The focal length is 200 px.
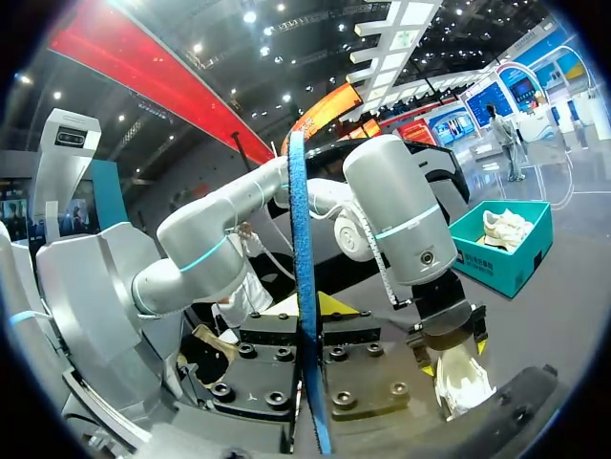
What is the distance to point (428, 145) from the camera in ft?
8.124

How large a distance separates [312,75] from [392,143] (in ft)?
23.007

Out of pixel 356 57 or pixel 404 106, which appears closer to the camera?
pixel 356 57

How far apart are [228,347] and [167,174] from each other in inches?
276.85

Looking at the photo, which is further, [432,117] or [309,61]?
[432,117]

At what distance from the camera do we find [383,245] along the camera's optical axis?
23.4cm

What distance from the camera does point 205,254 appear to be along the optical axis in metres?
0.315

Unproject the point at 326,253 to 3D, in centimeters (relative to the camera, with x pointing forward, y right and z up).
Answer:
(262.6, 21.2, -43.9)

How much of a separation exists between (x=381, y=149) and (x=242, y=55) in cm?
605.4

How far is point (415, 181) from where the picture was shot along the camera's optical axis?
0.210 meters

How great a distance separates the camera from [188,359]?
135.1cm

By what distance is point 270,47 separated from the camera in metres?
4.000

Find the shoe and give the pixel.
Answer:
(463, 382)

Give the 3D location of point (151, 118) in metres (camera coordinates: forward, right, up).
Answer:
(3.941, -4.579, 2.949)

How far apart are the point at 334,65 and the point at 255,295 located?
7033mm

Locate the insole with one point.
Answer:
(304, 287)

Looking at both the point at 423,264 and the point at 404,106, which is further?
the point at 404,106

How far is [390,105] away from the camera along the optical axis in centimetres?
652.9

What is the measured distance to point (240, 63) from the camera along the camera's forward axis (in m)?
4.145
